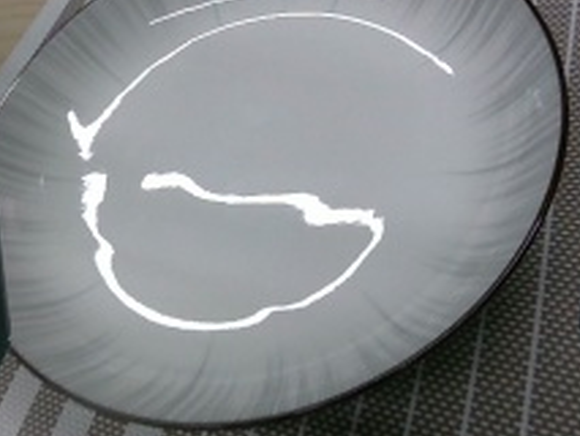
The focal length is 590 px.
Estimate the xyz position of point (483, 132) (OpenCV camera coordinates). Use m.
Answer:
(0.055, -0.025, 0.174)

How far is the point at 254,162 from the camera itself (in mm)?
204

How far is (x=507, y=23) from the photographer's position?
17.4 cm

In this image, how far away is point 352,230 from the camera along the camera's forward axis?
7.13 inches

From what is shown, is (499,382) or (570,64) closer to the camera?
(499,382)

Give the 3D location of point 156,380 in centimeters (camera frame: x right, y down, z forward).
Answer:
(-3.5, 4.2, 15.5)

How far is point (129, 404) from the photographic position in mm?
142

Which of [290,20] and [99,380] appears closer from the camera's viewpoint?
[99,380]

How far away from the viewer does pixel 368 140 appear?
193 millimetres

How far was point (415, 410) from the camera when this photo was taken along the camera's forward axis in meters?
0.155

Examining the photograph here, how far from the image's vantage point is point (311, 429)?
0.159m

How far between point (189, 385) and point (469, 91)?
0.118 meters

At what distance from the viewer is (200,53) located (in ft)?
0.748

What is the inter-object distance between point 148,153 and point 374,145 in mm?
81

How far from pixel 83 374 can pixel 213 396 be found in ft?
0.113

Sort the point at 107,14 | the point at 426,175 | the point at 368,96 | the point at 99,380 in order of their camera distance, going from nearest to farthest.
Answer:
1. the point at 99,380
2. the point at 426,175
3. the point at 368,96
4. the point at 107,14

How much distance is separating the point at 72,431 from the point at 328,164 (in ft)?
0.370
